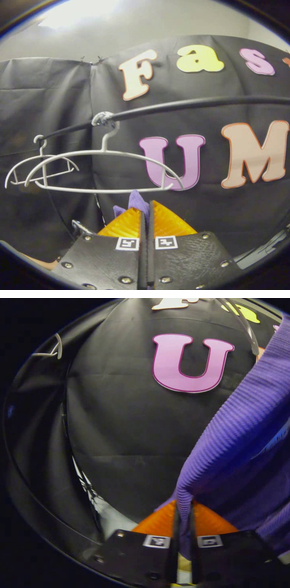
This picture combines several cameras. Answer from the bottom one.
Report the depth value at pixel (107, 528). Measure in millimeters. 717
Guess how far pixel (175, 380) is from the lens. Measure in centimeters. 40.2
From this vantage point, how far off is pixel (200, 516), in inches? 3.3
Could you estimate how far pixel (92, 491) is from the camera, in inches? 28.8
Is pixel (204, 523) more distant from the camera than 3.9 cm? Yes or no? Yes
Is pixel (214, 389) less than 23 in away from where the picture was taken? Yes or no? Yes
